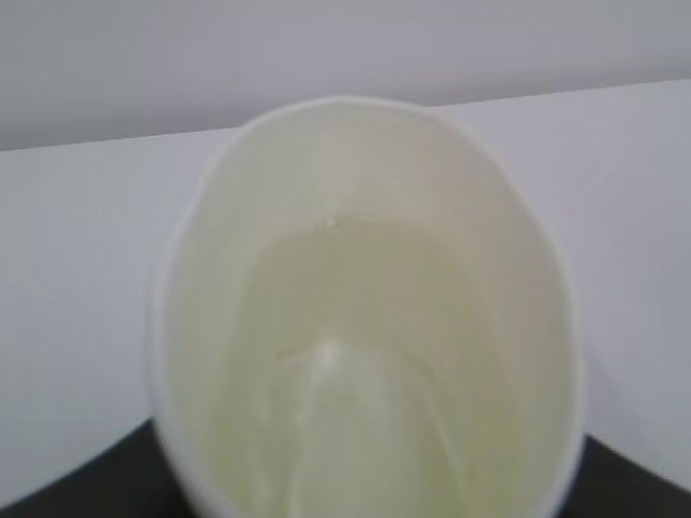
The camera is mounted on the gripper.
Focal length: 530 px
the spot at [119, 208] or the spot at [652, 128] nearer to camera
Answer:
The spot at [119, 208]
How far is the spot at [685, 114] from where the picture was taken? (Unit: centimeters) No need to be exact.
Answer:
36 centimetres
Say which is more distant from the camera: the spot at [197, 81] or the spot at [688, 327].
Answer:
The spot at [197, 81]
